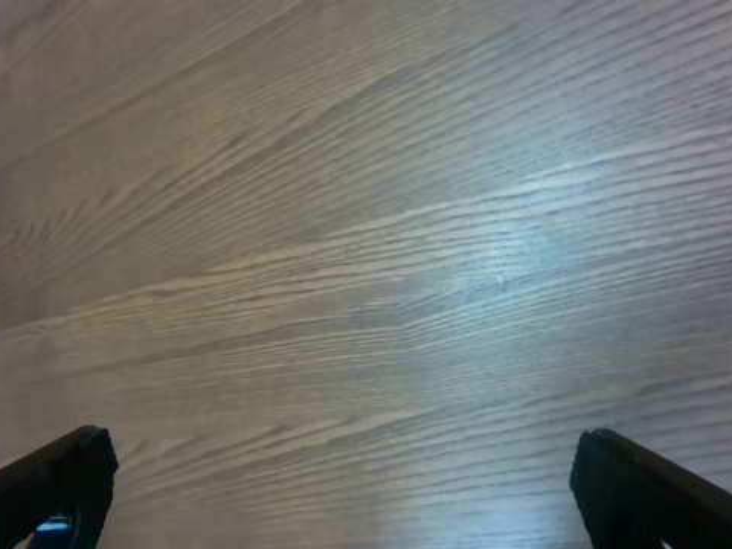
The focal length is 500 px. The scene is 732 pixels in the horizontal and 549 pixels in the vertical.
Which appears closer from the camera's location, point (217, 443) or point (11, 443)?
point (217, 443)

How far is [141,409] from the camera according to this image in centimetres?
53.5

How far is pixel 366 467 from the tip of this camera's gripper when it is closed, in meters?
0.366

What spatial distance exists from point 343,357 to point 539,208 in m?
0.205

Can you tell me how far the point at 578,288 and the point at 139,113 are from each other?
0.478 metres

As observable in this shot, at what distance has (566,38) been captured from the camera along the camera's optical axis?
372 mm

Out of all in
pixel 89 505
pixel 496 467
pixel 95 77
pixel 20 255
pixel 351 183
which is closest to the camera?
pixel 89 505

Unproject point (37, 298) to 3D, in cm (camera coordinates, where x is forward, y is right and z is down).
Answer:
(60.0, -41.4, 3.0)

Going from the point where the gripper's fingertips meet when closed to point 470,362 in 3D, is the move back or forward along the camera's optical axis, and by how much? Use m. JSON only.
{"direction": "forward", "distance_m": 0.306}

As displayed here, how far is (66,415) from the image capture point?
0.582 metres

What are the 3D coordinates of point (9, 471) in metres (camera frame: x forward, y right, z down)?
(0.068, -0.051, 0.028)

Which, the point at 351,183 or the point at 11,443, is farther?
the point at 11,443

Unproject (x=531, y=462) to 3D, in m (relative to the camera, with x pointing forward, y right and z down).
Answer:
(0.384, 0.126, 0.144)

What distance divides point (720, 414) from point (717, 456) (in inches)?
1.14

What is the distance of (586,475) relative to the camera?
9.4 cm

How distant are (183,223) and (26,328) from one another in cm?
28.9

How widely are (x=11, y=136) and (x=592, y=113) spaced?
680 millimetres

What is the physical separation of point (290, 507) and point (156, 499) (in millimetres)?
172

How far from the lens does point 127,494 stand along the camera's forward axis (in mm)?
544

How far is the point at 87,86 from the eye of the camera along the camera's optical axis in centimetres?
56.6

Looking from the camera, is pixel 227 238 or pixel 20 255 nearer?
pixel 227 238

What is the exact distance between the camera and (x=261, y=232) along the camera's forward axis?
47.4 centimetres

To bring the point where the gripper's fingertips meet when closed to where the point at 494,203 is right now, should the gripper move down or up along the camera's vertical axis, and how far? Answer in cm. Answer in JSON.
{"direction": "up", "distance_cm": 9.0}

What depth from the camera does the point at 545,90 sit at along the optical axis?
1.242 ft

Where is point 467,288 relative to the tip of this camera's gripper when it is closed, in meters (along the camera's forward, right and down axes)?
(0.306, 0.085, -0.023)

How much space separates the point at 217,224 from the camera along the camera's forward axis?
1.621 feet

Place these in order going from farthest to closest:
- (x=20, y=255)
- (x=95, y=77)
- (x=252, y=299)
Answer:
(x=20, y=255) > (x=95, y=77) > (x=252, y=299)
